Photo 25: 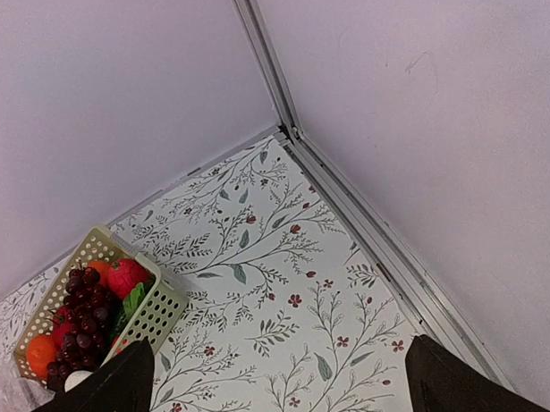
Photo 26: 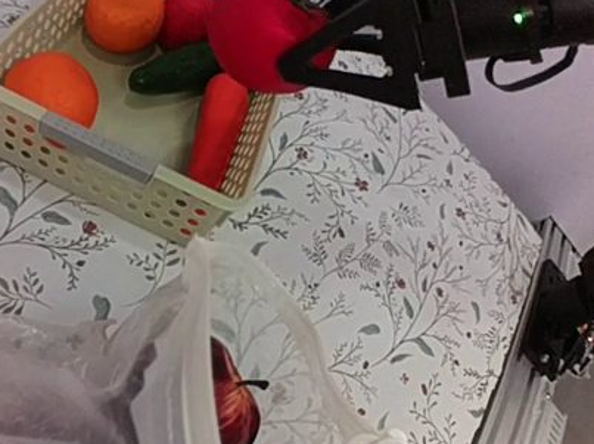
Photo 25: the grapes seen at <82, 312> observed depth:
347 millimeters.
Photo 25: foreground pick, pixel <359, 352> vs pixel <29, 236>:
Pixel <359, 352>.
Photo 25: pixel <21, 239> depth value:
511 millimeters.
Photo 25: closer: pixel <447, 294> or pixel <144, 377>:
Pixel <144, 377>.
